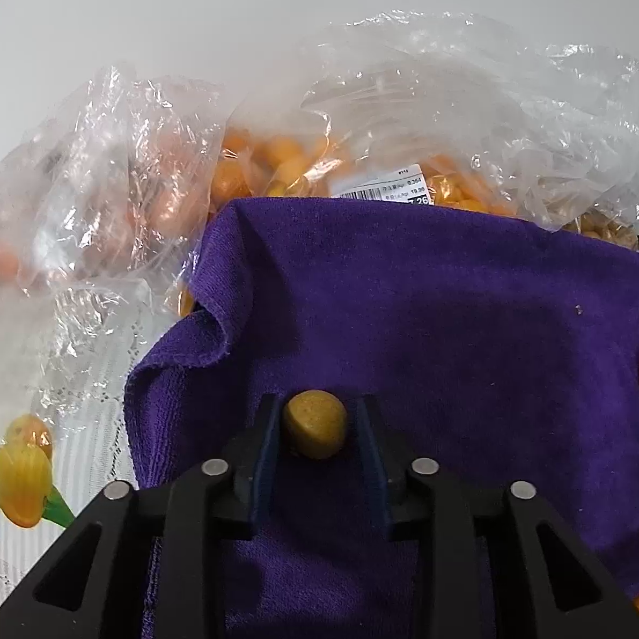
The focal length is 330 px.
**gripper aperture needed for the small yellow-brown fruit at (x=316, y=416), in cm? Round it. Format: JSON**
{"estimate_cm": 2}

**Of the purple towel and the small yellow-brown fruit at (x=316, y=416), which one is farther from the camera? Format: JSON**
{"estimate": "purple towel"}

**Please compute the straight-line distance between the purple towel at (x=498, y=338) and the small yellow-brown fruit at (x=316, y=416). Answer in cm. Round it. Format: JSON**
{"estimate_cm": 11}

